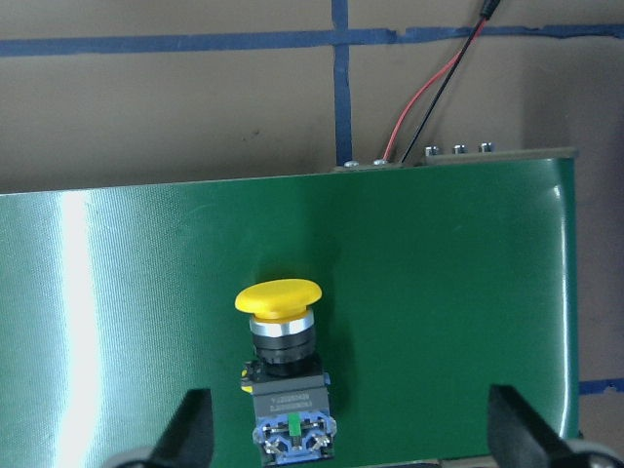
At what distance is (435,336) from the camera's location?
0.231 meters

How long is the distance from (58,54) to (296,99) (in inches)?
5.90

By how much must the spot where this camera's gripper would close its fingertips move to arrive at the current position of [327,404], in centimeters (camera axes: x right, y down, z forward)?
(-0.6, 1.8, 4.1)

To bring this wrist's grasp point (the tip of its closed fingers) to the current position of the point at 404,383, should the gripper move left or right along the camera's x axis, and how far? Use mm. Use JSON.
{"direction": "right", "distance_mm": 34}

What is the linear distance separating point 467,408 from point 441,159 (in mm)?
128

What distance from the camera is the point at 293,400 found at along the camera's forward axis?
201 millimetres

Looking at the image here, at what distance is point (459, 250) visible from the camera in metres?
0.229

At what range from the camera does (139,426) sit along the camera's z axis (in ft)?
0.741

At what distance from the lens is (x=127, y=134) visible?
28.4cm

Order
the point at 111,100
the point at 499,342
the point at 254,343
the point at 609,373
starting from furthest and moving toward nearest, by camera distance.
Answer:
1. the point at 609,373
2. the point at 111,100
3. the point at 499,342
4. the point at 254,343

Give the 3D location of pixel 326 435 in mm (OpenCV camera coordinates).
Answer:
(5, 90, 203)

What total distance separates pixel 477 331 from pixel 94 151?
24.9cm

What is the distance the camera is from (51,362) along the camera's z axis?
223 mm

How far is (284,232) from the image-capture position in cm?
22.4

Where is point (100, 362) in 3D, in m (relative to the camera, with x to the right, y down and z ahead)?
(-0.106, 0.064, 0.224)

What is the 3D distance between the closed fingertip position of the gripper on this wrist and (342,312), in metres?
0.071

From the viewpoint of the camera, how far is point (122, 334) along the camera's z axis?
8.82 inches

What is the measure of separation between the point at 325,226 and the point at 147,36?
17.1 centimetres

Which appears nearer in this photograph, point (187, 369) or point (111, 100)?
point (187, 369)

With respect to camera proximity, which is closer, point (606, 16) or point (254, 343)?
point (254, 343)

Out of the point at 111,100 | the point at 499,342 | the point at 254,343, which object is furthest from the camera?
the point at 111,100

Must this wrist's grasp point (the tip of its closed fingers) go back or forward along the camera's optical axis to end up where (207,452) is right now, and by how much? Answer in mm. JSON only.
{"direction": "back", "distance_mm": 21}

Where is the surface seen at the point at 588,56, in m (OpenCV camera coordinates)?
(0.180, -0.117, 0.296)

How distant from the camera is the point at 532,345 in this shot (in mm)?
234

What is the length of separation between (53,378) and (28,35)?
20.6 centimetres

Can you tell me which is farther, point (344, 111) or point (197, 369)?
point (344, 111)

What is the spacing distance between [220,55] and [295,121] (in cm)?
6.2
